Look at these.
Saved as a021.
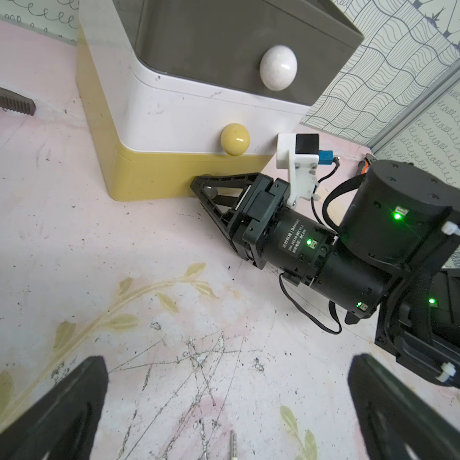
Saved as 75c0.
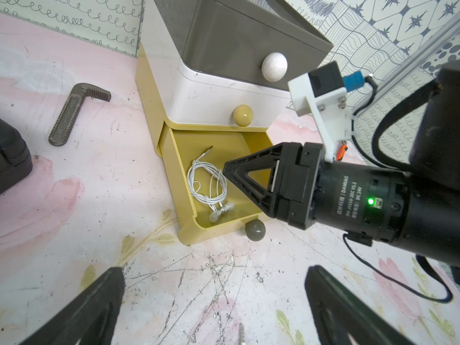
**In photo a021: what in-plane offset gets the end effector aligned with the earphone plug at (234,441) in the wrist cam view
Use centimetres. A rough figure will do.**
right by 0 cm, down by 16 cm

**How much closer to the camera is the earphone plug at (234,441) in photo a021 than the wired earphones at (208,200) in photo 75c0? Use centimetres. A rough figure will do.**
7 cm

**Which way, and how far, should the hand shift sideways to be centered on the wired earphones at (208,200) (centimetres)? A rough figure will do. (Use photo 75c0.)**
left by 1 cm

